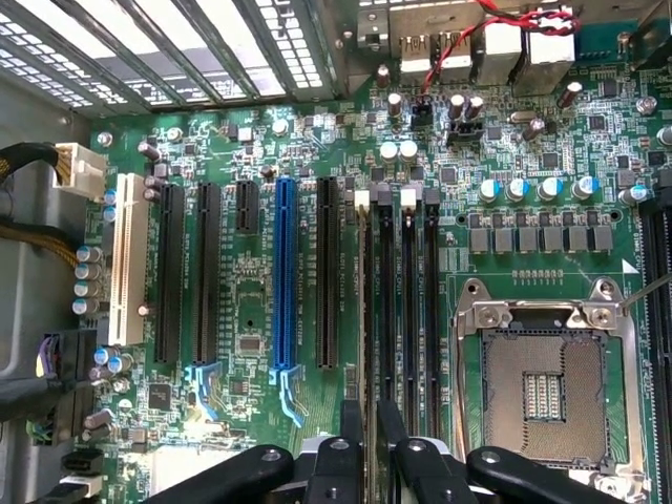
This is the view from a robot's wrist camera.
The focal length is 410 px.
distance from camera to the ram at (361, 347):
19.2 cm
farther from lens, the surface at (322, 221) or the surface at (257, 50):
the surface at (322, 221)
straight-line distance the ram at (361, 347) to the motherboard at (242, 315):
6.2 cm
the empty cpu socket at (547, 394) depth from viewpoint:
18.0 cm
